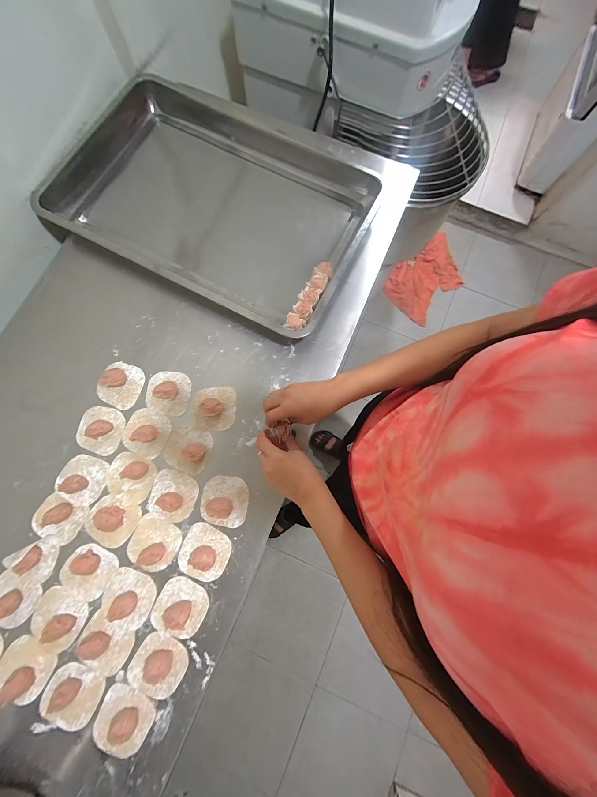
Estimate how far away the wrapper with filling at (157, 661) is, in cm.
38.6
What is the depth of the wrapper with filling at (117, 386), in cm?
46.8
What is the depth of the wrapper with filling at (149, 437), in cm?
45.3
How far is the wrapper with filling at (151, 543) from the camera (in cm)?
42.2
